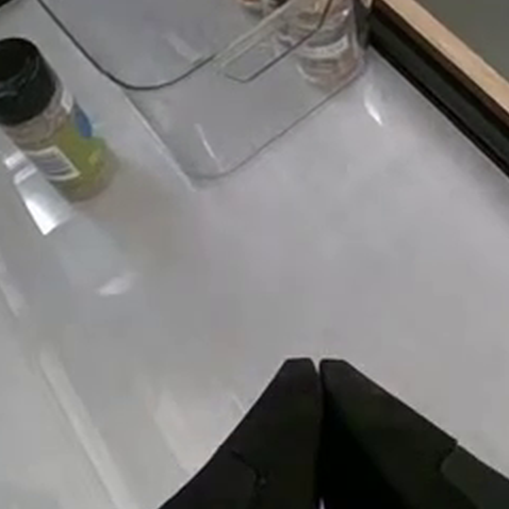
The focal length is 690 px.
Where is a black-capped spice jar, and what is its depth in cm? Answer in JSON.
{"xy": [20, 94], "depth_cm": 36.9}
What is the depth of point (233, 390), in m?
0.38
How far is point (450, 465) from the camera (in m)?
0.07
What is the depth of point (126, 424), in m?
0.39
